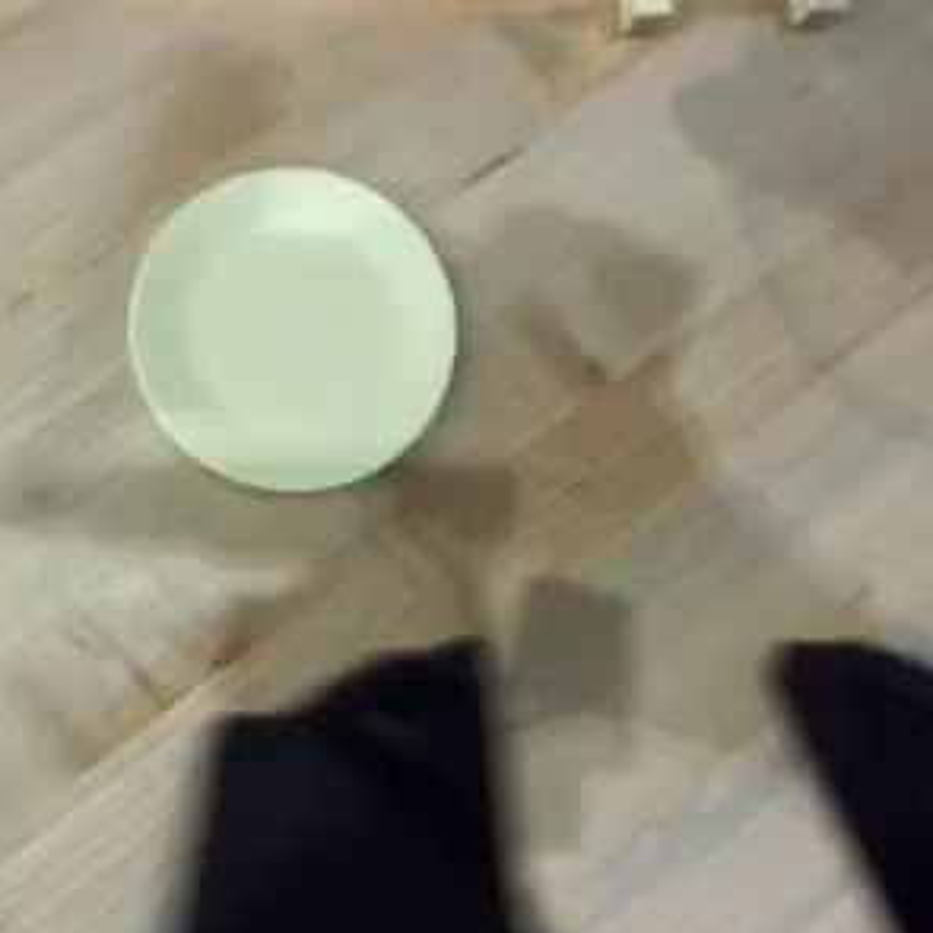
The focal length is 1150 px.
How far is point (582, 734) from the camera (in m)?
0.42
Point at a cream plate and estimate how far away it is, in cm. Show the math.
Pixel: (290, 290)
Opposite edges: (131, 330), (455, 330)
Apparent span = 455 − 131 = 324 px
True span ≈ 11.4 cm
Depth = focal length × true span / apparent span = 1150 × 11.4 / 324 = 40.5 cm
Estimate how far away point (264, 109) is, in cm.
41.7
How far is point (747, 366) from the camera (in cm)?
43.4
